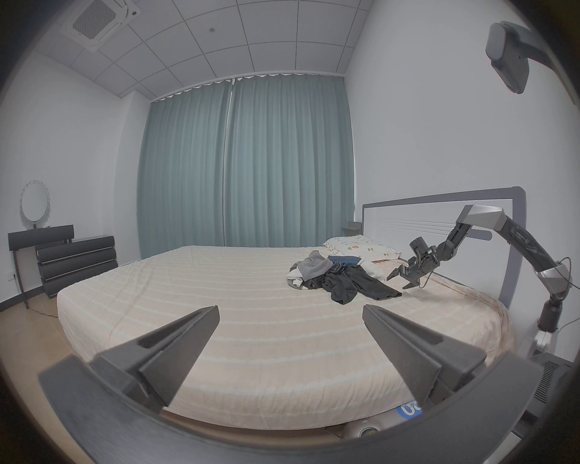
[INFO] pixel (224,341) distance from viewpoint: 0.355 meters.
[INFO] camera range to pixel (227,265): 1.000 meters.
[INFO] distance camera to pixel (328,351): 0.328 meters.
